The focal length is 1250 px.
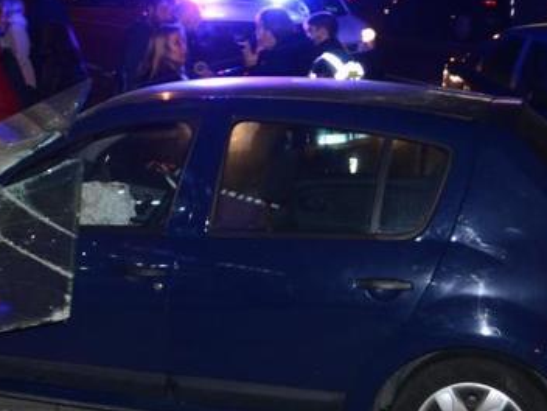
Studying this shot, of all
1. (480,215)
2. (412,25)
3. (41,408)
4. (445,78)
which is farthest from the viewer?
(412,25)

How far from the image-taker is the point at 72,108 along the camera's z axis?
625cm

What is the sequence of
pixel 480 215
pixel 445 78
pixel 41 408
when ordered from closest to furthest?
pixel 480 215
pixel 41 408
pixel 445 78

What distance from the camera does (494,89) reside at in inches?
471

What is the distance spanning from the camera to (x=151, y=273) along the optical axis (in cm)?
547

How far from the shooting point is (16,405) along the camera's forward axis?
649 cm

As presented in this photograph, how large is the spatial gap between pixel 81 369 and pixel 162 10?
6.74 metres

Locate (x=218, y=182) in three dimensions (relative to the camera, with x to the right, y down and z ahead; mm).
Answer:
(-243, -99, 5531)

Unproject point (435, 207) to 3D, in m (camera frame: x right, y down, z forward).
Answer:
(0.67, 0.01, 5.38)

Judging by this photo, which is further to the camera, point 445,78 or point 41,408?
point 445,78

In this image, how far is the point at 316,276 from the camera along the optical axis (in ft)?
17.6

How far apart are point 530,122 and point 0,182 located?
7.82 ft

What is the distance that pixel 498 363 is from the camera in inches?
211

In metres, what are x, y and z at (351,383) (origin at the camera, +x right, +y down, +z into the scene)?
(0.33, 0.75, 5.43)

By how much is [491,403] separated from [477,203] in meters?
0.82

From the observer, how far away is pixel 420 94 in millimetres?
5932

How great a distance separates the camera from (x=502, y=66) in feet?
39.6

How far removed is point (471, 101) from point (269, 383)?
1.56 meters

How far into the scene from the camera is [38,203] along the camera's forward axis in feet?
17.8

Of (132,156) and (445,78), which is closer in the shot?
(132,156)

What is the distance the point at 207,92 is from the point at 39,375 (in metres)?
1.52

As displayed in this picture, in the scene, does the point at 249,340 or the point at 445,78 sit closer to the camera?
the point at 249,340

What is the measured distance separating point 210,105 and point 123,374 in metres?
1.27
